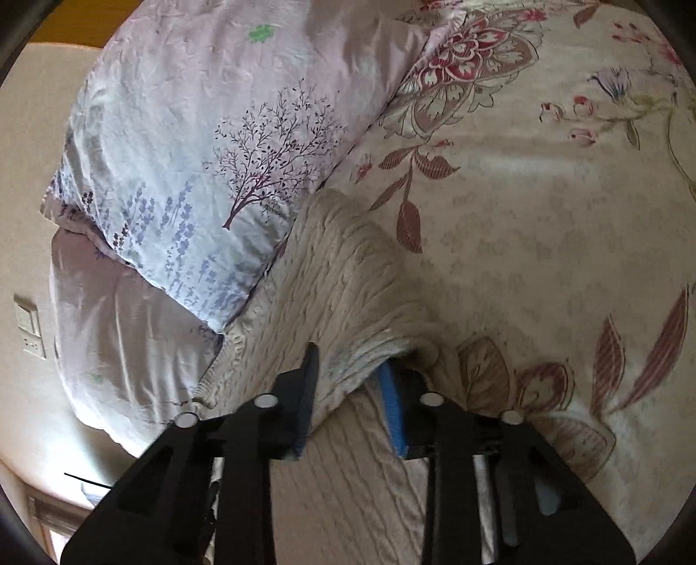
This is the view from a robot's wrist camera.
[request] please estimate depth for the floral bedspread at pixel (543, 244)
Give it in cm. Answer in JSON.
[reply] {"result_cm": 8}
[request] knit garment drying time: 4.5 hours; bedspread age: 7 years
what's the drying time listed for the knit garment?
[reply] 4.5 hours
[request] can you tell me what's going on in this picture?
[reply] a two-fingered gripper is held over a beige cable-knit garment on a bed with a floral cover and a couple of printed pillows.
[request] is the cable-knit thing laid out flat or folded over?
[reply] it's folded over on itself, at least partly.
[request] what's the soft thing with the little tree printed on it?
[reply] it's a pillow in a pale pink and bluish pillowcase.
